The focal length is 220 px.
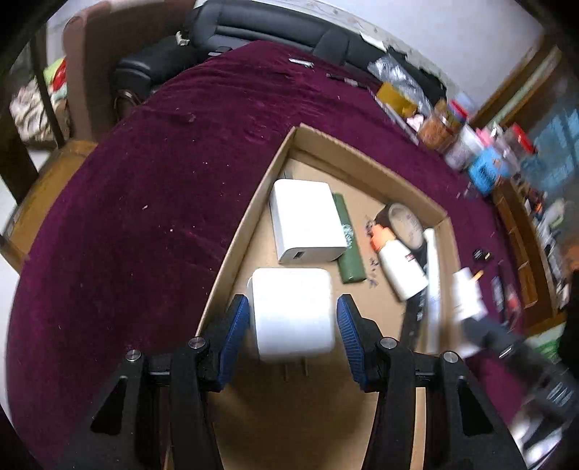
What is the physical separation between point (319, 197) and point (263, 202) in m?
0.041

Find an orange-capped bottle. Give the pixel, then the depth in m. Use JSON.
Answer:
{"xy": [400, 268], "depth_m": 0.165}

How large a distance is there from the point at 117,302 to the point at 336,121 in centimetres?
32.0

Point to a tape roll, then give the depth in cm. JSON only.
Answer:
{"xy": [405, 224], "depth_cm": 21.3}

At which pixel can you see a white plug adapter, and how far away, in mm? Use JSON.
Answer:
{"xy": [292, 311], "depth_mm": 113}

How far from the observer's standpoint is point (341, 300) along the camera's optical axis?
11.1cm

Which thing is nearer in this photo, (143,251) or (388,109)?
(143,251)

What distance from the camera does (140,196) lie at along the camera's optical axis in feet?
0.433

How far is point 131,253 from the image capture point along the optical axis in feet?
0.379

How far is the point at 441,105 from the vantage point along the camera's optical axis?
0.329 metres

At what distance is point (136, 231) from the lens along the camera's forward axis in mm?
123

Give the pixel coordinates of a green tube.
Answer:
(349, 246)

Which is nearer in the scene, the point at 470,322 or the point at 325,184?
the point at 470,322

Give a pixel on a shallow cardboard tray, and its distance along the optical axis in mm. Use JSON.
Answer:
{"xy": [366, 159], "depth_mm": 187}

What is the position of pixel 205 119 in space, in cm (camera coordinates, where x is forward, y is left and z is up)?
(18.7, 8.6, 12.6)

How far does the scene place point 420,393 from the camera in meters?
0.138

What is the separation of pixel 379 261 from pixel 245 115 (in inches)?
8.07

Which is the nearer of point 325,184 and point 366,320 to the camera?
point 366,320

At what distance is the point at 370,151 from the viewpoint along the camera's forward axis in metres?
0.270

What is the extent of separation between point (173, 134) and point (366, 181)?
19.1 centimetres

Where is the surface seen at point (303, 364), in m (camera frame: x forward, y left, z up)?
(0.126, -0.008, -0.075)

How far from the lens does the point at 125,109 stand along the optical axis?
0.723m

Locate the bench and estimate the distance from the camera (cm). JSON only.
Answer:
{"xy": [156, 203], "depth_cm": 13.6}
